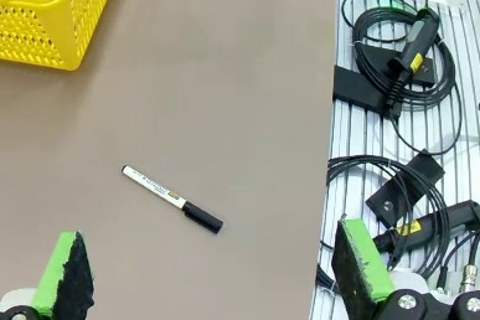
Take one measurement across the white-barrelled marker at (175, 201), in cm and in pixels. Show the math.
Actual size ≈ 13.5 cm
Edge pixels: (123, 169), (220, 228)
Apparent size = √((220 − 123)² + (228 − 169)²) = 114 px
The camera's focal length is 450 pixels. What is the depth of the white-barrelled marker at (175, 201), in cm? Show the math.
Depth = focal length × actual size ÷ apparent size = 450 × 13.5 ÷ 114 = 53.3 cm
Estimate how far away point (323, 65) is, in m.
0.623
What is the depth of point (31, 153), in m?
0.548
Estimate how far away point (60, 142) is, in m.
0.558
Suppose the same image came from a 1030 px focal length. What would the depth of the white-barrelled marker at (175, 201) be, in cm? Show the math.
Depth = focal length × actual size ÷ apparent size = 1030 × 13.5 ÷ 114 = 122.0 cm
